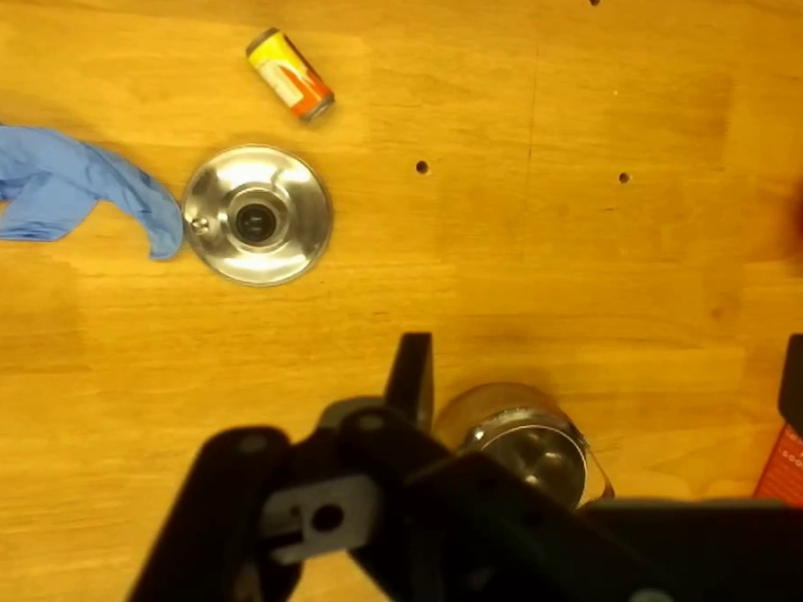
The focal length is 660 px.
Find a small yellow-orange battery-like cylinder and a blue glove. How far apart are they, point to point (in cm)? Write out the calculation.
Small yellow-orange battery-like cylinder: pixel (290, 75), depth ≈ 40.4 cm
Blue glove: pixel (52, 172), depth ≈ 39.8 cm
Gap in the image plane ≈ 15.5 cm
Depth gap = 40.4 - 39.8 = 0.6 cm
Straight-line distance = √(gap in the image plane² + depth gap²) = √(15.5² + 0.6²) = 15.5 cm
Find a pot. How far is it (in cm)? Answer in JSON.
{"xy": [506, 410], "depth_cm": 47.5}
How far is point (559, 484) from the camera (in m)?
0.456
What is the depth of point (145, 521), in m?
0.478
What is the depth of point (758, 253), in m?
0.566
